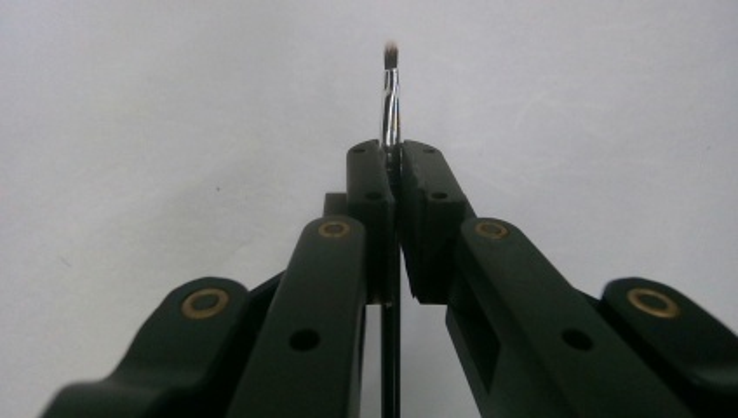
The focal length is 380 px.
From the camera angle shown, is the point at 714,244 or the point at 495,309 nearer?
the point at 495,309

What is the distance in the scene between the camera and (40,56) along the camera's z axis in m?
0.145

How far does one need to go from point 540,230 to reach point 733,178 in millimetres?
95

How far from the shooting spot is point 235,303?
63 mm

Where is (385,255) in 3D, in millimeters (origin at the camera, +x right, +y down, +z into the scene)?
(4, 11, 90)

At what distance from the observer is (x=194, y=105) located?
149 mm

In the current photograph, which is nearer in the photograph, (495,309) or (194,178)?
(495,309)

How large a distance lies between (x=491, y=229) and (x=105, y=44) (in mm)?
161

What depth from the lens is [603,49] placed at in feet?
0.559

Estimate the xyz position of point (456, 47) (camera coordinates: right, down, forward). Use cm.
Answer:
(3.8, -7.0, 16.3)

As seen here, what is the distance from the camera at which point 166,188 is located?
0.479 ft

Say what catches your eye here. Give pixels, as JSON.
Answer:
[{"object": "brush", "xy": [390, 96]}]

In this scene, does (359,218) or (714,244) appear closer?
(359,218)

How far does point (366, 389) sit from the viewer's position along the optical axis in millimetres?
148

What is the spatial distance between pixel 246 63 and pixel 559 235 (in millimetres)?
150

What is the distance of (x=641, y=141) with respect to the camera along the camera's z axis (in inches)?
6.66

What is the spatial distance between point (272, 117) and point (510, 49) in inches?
4.23

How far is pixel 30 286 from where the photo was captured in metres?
0.139
